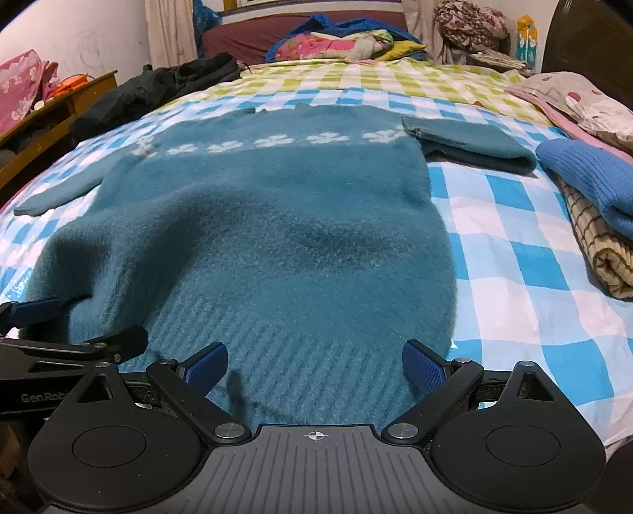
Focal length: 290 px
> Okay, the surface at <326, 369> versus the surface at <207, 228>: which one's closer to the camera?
The surface at <326, 369>
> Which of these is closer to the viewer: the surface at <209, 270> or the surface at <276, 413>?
The surface at <276, 413>
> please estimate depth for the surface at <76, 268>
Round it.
Around 18 cm
